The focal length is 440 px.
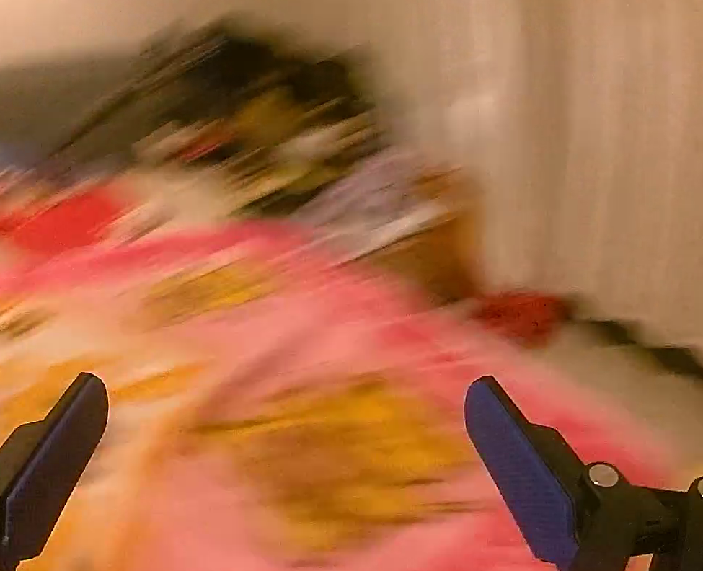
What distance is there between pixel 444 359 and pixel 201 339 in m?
0.272

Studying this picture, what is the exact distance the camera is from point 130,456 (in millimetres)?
295

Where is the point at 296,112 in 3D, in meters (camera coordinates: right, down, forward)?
(-0.210, -0.697, 1.688)

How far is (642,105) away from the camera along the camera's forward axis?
1.039 m

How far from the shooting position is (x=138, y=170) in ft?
5.817

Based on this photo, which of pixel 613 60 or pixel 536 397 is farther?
pixel 613 60

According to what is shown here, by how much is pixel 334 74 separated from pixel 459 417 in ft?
5.855

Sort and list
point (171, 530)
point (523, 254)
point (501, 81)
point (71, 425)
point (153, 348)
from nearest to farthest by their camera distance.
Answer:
point (71, 425)
point (171, 530)
point (153, 348)
point (501, 81)
point (523, 254)

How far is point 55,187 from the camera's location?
4.192ft

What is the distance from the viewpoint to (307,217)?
162.3cm

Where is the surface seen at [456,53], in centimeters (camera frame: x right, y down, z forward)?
(41.6, -84.1, 144.9)

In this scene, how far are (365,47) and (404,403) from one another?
1901 mm

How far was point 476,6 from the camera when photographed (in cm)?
129.9

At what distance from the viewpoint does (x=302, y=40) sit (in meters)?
2.281

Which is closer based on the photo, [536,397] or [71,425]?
[71,425]

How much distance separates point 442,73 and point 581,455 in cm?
159.1

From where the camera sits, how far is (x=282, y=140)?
5.588 ft

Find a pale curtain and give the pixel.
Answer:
[650,71]
